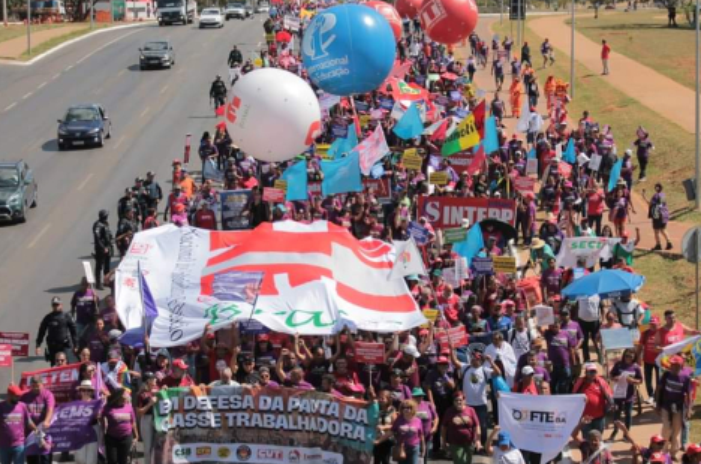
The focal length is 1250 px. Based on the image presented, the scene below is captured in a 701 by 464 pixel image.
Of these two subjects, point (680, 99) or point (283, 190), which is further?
point (680, 99)

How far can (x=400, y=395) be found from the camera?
51.6ft

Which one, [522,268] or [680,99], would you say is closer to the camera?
[522,268]

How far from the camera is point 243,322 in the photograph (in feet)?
58.4

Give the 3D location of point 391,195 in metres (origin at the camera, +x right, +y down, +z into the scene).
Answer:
(0.92, -0.82, 27.94)

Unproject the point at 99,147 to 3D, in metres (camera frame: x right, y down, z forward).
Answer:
(-8.32, -2.81, 41.70)

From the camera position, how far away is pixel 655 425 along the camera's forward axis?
695 inches

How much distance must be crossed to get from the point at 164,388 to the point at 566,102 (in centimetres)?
3678

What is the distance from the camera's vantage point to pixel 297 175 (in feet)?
80.1

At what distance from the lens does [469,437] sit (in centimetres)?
1524

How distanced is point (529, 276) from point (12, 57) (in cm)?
5040

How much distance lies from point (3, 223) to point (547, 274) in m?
15.4

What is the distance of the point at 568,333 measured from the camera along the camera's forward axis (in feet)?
58.2

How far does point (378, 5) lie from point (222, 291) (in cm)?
2622

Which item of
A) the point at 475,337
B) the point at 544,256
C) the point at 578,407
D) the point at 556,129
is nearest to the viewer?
the point at 578,407

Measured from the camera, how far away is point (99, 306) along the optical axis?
832 inches

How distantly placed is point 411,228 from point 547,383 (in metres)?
6.93

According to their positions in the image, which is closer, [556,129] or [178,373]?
[178,373]

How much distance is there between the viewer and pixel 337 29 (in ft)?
84.9

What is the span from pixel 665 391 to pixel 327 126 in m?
18.8

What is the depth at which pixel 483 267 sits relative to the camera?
2056 cm

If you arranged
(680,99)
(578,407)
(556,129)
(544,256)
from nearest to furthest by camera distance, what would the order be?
(578,407) < (544,256) < (556,129) < (680,99)

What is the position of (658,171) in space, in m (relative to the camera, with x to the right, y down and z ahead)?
(9.74, -1.92, 39.43)
